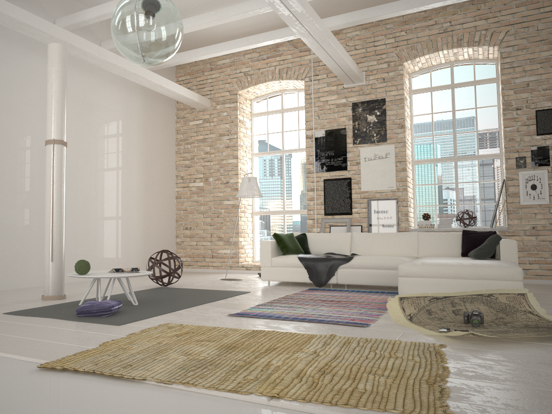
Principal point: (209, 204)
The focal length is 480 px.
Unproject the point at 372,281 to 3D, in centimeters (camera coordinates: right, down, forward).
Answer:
(215, 102, 637)

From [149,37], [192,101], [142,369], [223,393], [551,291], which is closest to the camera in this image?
[223,393]

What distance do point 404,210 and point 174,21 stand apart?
6.29m

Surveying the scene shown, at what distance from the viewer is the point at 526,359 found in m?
2.82

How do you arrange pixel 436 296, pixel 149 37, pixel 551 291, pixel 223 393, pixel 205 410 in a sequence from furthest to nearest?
pixel 551 291 → pixel 436 296 → pixel 149 37 → pixel 223 393 → pixel 205 410

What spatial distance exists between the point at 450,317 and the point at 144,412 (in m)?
3.09

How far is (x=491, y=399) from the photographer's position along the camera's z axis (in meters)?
2.14

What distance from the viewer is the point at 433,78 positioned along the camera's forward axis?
28.6 ft

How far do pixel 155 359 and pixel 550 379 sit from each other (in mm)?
2087

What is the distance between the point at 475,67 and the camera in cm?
840

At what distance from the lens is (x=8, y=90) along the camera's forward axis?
6982mm

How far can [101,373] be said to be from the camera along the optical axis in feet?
8.43

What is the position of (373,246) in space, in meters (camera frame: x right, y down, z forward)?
(2.42, 0.61, 7.11)

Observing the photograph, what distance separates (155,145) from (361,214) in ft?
14.3

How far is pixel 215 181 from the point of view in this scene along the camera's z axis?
10.1 metres

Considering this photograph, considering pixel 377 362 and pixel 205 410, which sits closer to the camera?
pixel 205 410

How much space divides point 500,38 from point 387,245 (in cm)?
386

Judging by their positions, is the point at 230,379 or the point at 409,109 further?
the point at 409,109

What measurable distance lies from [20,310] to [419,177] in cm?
712

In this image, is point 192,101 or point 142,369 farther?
point 192,101

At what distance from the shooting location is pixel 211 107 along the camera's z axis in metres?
10.3

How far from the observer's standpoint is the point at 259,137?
10422 millimetres

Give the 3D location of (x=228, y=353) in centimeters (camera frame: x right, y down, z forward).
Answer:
(12, 93, 299)
